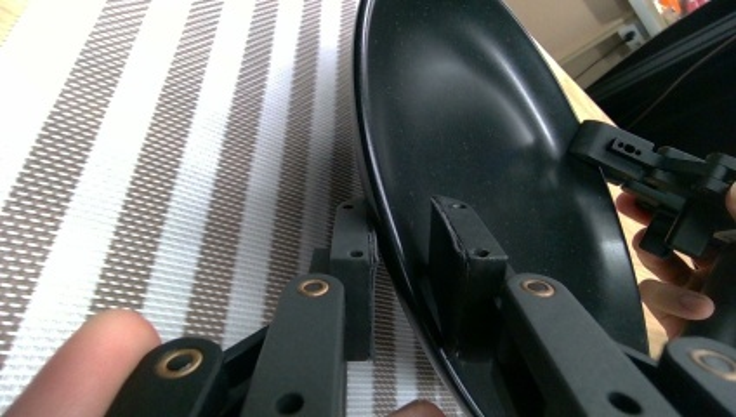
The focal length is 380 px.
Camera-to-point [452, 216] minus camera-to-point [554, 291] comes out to two centimetres.
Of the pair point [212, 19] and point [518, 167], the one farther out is point [518, 167].
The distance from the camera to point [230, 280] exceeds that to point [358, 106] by two centimetres.
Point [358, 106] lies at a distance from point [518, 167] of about fifteen centimetres.
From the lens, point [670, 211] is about twenty-two centimetres away.
